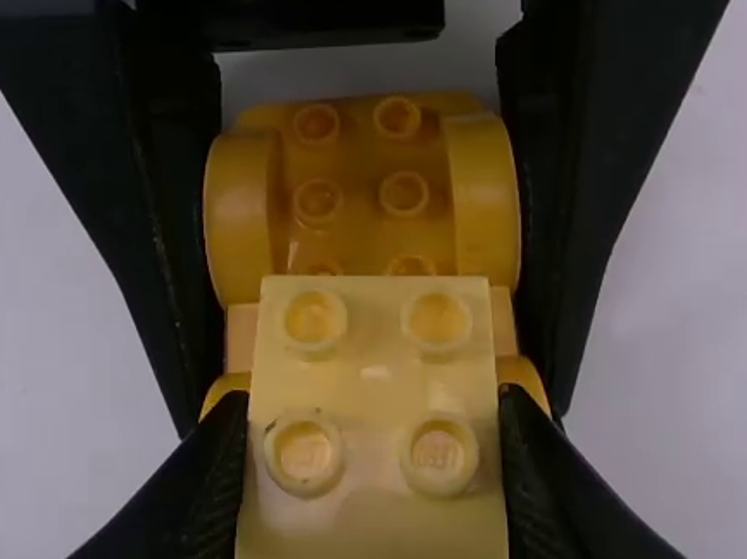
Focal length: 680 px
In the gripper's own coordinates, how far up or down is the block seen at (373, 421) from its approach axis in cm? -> Up: 0.9 cm
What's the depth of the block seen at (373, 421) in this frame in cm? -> 8.4 cm
